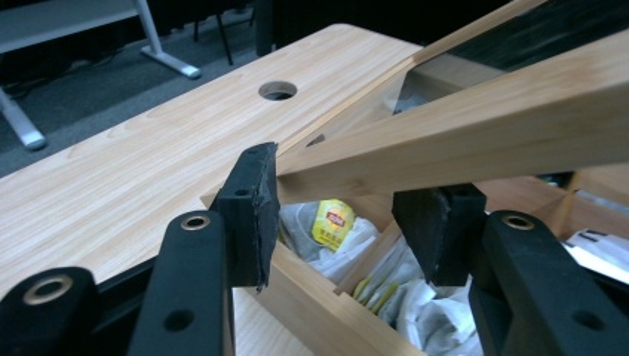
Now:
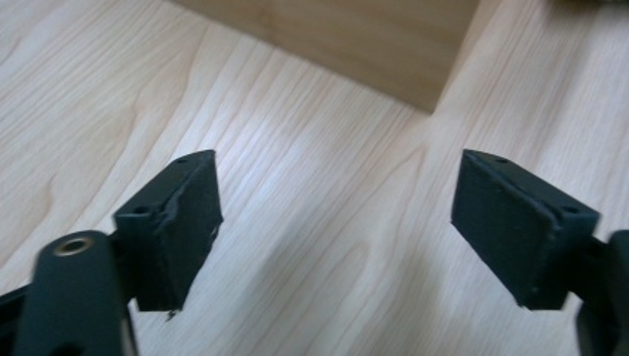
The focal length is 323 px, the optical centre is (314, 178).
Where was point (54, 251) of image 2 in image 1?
on the gripper
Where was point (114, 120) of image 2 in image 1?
out of view
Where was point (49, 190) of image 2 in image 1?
out of view
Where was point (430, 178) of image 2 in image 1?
out of view
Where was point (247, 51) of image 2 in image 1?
out of view
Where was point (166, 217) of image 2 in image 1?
on the gripper
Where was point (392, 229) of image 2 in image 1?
out of view
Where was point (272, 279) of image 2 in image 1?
out of view
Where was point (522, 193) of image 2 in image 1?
on the gripper
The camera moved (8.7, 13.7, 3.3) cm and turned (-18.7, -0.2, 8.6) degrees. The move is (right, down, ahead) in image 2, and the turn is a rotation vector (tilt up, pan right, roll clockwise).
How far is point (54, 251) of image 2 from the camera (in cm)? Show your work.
Same point in image 1: it moves with the camera, so can't triangulate
Depth ≈ 6.2 cm
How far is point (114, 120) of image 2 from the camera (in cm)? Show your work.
Same point in image 1: out of view, so can't triangulate
Depth ≈ 15.6 cm
